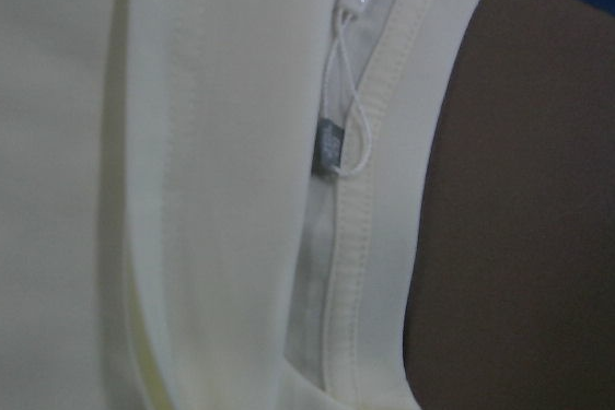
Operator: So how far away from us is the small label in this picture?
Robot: 153 millimeters.
